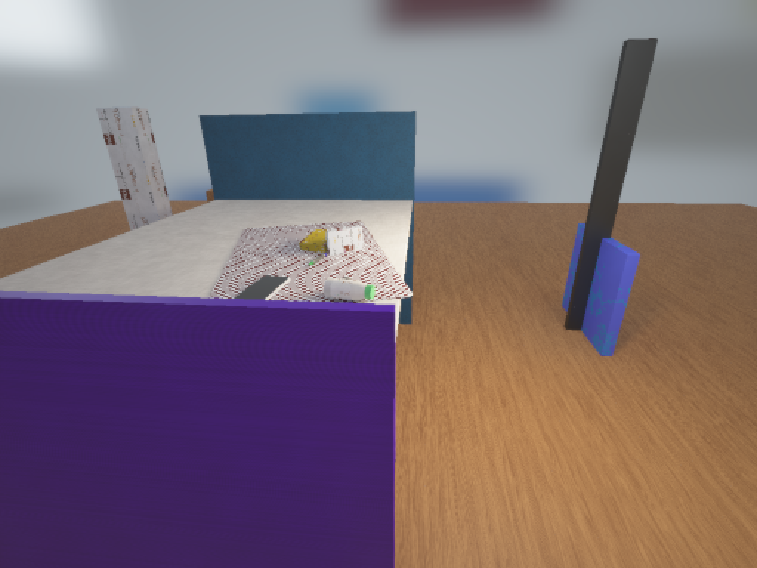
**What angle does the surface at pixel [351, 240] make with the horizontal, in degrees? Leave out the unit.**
90

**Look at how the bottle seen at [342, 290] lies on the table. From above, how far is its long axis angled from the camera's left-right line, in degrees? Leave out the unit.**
17

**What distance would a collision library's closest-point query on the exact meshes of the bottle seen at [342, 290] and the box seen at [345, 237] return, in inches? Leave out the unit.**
9.9

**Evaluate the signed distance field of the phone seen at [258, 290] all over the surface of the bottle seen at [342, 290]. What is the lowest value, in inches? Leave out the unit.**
4.6

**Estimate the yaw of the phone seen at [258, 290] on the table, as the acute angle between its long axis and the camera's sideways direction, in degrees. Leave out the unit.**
78

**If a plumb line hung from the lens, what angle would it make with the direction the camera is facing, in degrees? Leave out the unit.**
67

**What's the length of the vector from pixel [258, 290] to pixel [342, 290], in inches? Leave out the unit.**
7.7

